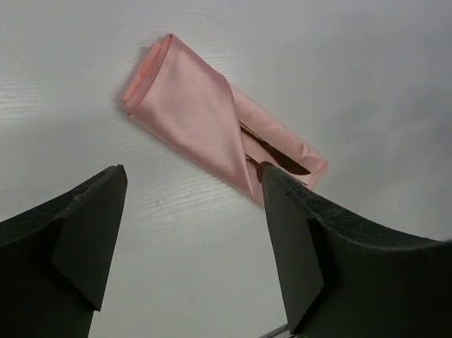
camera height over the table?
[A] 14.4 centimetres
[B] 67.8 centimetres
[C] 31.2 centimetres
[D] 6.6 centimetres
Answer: [C] 31.2 centimetres
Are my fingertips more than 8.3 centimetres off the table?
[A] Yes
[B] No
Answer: [A] Yes
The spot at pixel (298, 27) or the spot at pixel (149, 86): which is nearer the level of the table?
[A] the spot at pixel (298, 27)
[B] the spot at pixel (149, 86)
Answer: [A] the spot at pixel (298, 27)
